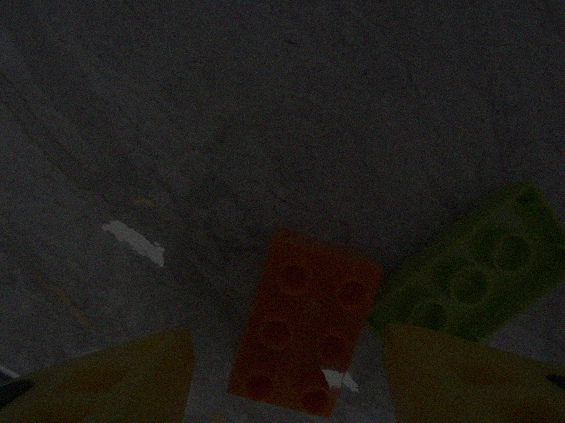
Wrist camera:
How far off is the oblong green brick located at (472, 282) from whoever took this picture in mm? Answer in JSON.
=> {"value_mm": 106}
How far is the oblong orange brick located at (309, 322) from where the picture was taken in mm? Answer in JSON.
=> {"value_mm": 94}
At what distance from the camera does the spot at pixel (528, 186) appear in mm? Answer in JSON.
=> {"value_mm": 98}
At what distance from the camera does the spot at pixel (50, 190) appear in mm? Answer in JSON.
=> {"value_mm": 106}
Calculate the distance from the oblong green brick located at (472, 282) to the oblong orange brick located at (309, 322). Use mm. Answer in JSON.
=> {"value_mm": 54}
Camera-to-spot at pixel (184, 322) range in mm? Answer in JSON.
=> {"value_mm": 114}
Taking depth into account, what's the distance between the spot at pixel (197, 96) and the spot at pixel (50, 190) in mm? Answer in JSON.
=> {"value_mm": 54}
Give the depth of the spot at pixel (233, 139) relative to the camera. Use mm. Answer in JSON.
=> {"value_mm": 106}
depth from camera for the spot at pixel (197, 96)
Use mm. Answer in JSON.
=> {"value_mm": 104}
